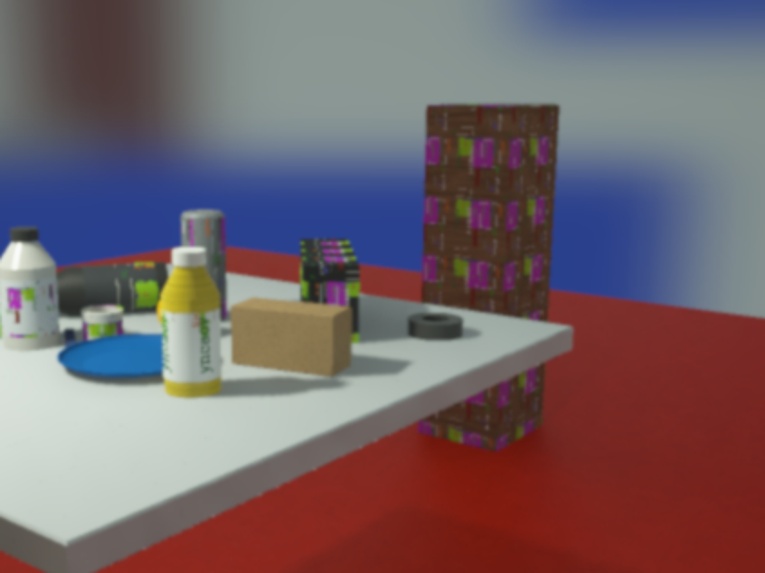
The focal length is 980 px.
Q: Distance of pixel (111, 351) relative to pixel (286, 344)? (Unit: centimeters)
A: 20.6
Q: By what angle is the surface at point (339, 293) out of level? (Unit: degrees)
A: 90
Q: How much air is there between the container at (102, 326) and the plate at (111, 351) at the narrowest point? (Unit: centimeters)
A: 1.4
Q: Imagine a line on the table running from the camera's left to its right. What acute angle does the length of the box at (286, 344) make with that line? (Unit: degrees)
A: 22
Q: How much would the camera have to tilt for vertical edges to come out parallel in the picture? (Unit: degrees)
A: 11
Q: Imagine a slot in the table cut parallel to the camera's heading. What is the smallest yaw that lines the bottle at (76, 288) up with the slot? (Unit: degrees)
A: 68
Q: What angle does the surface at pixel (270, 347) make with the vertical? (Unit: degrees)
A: 0
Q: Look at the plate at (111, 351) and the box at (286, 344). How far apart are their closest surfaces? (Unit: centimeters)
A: 2.0
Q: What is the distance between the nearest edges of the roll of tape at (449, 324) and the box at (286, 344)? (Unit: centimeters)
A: 13.9
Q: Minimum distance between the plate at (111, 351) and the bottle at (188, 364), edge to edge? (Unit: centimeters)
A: 0.7
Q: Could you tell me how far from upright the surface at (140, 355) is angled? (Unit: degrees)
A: 89
